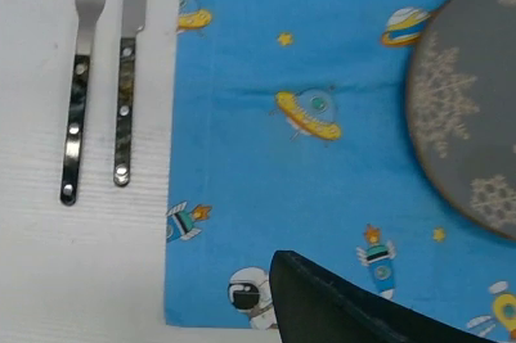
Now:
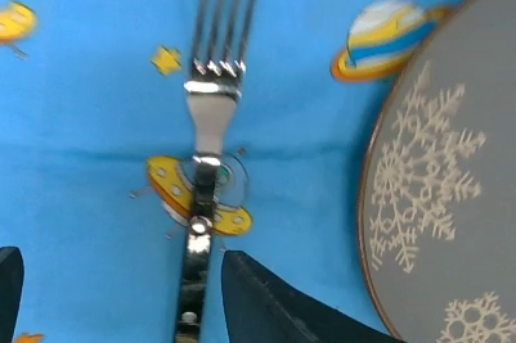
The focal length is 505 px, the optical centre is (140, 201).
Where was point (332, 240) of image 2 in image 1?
[392, 143]
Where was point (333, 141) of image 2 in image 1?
[386, 81]
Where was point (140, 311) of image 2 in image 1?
[274, 190]
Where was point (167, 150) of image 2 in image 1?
[288, 88]
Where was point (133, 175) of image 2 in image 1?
[268, 102]
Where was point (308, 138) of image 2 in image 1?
[370, 81]
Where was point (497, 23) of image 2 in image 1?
[469, 13]
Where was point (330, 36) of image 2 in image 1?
[376, 26]
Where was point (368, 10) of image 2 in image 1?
[397, 13]
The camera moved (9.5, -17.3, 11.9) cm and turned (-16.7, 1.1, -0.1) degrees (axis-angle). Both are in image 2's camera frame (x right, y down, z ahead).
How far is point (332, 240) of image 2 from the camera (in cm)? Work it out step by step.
Same point in image 1: (392, 143)
Lens distortion: small
Without the rotation = (392, 143) rotated by (16.7, -1.1, 0.1) degrees = (400, -14)
Disparity in y = -14 - 240 = -254 px
Pixels from centre = -14 - 201 = -215 px
Depth = (focal length · move down - pixels from centre · move ahead) / disparity = (505 · (-17.3) - (-215) · 11.9) / (-254) = (-8736.5 - (-2558.5)) / (-254) = -6178 / (-254) = 24.3 cm
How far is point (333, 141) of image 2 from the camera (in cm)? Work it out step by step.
Same point in image 1: (386, 81)
Lens distortion: small
Without the rotation = (386, 81) rotated by (16.7, -1.1, 0.1) degrees = (404, -89)
Disparity in y = -89 - 141 = -230 px
Pixels from centre = -89 - 201 = -290 px
Depth = (focal length · move down - pixels from centre · move ahead) / disparity = (505 · (-17.3) - (-290) · 11.9) / (-230) = (-8736.5 - (-3451)) / (-230) = -5285.5 / (-230) = 23.0 cm
